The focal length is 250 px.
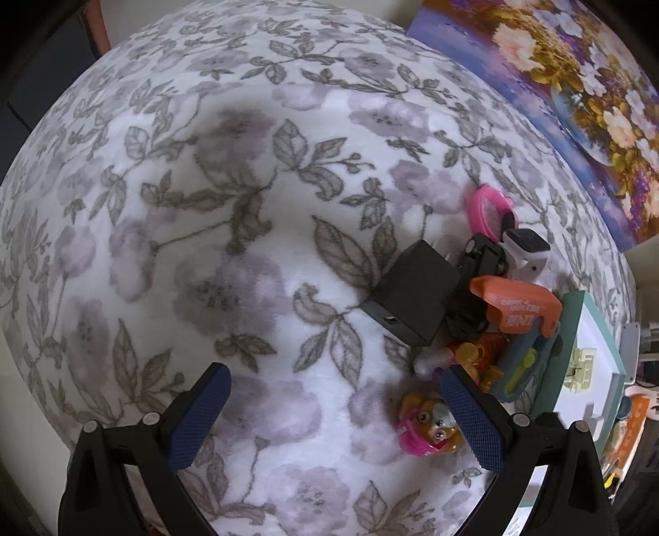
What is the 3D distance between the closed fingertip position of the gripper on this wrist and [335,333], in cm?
2.3

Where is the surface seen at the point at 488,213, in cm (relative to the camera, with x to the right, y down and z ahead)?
(13.7, -6.7, 18.7)

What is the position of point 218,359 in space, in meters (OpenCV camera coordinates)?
(-0.070, 0.042, 0.138)

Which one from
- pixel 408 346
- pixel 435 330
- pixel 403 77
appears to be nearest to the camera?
pixel 435 330

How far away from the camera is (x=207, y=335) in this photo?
0.138 metres

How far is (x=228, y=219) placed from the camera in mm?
150

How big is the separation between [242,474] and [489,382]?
6.70 inches

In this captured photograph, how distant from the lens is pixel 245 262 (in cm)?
14.8

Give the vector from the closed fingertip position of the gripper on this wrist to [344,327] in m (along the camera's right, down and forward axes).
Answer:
(0.007, -0.012, 0.023)

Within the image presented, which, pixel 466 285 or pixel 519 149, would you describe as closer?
pixel 466 285

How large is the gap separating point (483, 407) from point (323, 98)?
0.234 metres

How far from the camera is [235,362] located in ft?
0.457

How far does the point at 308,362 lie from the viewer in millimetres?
147

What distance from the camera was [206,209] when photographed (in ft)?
0.486

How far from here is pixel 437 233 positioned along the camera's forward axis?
0.174 m

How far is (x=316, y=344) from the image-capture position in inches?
5.86

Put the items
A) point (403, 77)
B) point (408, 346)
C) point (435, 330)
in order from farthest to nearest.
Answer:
point (403, 77) → point (408, 346) → point (435, 330)

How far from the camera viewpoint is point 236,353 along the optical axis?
0.140 metres

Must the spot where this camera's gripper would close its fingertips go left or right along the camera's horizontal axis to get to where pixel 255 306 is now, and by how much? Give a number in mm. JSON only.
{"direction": "left", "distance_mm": 47}

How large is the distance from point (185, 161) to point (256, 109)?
2.85 inches

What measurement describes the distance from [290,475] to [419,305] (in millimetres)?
137

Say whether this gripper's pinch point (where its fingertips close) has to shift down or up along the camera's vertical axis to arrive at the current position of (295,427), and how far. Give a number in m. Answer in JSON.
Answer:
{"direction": "down", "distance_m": 0.051}

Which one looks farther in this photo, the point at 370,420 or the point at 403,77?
the point at 403,77

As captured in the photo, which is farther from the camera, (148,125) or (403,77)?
(403,77)

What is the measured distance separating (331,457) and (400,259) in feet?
0.439

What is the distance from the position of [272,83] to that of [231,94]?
4.1cm

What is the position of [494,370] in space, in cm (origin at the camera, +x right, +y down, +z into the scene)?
(10.0, 5.0, 12.8)
